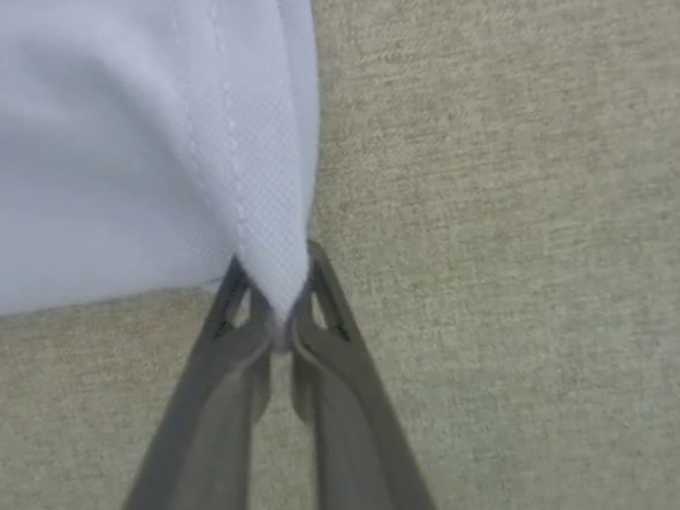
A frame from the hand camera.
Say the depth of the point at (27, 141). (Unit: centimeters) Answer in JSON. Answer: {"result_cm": 10.1}
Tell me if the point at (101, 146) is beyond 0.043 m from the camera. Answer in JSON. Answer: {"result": true}
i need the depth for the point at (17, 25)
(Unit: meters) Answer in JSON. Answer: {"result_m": 0.098}
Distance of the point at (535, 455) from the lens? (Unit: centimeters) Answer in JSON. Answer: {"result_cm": 12.8}
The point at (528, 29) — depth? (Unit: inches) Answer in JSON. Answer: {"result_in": 4.2}
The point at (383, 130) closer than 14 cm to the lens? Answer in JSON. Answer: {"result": true}
